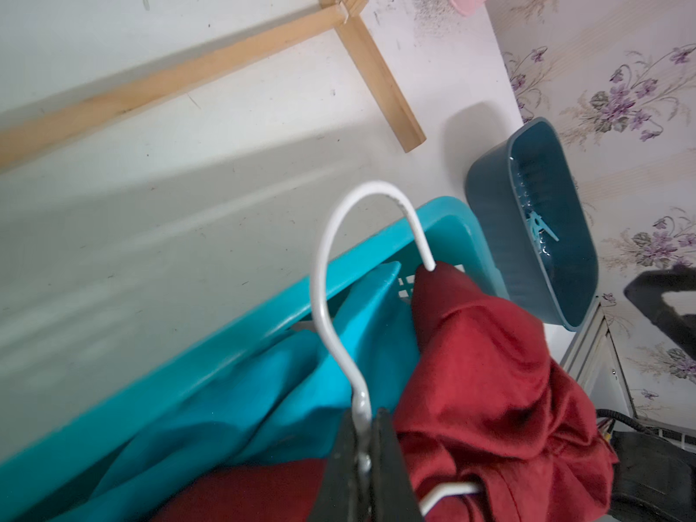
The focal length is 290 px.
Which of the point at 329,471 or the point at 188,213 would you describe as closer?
the point at 329,471

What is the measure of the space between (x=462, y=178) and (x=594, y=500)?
1.008 ft

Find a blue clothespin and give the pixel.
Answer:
(539, 225)

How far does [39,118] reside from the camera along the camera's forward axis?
0.159 metres

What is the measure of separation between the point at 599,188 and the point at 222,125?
60.2cm

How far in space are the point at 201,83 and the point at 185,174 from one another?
0.206 feet

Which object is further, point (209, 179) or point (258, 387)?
point (209, 179)

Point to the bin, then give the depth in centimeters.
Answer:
(487, 181), 32.8 centimeters

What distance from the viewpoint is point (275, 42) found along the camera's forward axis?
235 mm

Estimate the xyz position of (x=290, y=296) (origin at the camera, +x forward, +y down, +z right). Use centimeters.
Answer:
(12.1, 1.4, -2.3)

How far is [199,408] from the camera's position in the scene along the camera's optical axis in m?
0.119

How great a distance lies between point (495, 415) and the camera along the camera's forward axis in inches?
5.55

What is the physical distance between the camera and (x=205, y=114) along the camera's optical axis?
0.211 m

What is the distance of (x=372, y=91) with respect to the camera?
29.5 cm

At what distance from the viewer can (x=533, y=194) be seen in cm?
42.8

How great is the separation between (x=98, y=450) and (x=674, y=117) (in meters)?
0.668

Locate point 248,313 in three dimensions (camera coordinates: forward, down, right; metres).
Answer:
(0.113, 0.018, -0.037)

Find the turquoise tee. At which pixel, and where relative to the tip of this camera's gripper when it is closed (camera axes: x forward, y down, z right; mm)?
(270, 397), offset (26, 2, -37)

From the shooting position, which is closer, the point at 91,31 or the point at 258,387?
the point at 258,387

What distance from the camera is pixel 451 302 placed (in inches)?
5.94
